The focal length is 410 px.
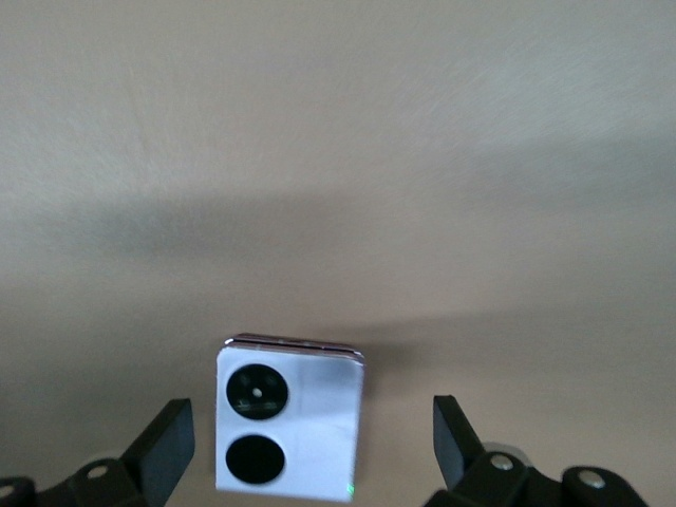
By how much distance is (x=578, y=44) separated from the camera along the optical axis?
183mm

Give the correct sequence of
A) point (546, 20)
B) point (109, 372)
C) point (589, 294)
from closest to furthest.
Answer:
point (546, 20)
point (589, 294)
point (109, 372)

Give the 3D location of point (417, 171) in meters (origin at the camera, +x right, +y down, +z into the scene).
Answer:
(0.037, -0.040, 0.197)

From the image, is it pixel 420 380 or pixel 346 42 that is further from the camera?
pixel 420 380

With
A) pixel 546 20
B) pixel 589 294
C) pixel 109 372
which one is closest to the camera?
pixel 546 20

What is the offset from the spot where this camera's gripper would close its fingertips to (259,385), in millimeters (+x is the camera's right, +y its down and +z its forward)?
(-30, 5, 41)

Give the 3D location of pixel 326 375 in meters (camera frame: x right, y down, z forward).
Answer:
(-0.007, 0.060, 0.203)

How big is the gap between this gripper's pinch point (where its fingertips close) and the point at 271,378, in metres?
0.05

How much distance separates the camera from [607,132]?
0.19 metres

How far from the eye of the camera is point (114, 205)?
206 mm

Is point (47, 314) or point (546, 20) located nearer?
point (546, 20)

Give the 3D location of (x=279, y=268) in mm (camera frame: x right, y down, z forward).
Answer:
(-31, 7, 209)

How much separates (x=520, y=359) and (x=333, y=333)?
3.89 inches

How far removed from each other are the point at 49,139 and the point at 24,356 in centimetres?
12.0

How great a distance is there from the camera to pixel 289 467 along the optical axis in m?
0.21

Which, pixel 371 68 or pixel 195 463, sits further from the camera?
pixel 195 463

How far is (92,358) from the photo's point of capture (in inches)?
8.79

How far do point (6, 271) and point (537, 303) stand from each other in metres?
0.28

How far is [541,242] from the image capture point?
0.20m

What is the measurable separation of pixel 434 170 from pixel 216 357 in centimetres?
15.0

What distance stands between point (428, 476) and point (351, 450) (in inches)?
2.09

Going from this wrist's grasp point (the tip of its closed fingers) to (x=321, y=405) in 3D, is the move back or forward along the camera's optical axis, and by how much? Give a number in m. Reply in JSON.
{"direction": "forward", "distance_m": 0.042}

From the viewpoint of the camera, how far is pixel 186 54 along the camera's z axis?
19.1cm

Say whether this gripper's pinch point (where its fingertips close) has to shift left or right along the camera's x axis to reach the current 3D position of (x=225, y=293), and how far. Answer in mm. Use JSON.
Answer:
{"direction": "left", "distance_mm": 49}

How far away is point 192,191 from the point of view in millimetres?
203

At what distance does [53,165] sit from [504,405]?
0.867ft

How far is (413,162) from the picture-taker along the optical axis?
0.20 metres
